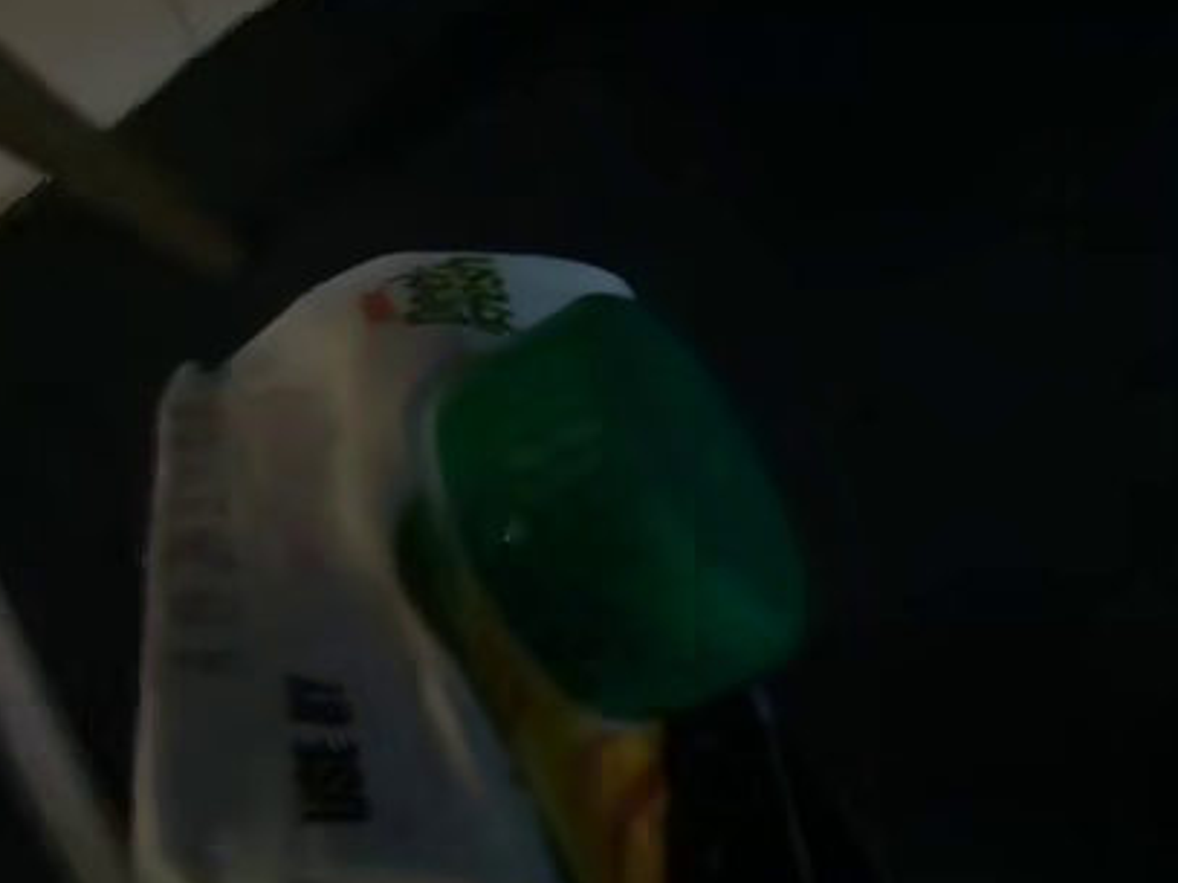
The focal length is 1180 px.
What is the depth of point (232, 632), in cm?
7.0
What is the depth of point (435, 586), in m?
0.076
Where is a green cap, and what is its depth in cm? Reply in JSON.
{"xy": [609, 508], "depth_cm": 7.1}
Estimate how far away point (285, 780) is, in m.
0.064
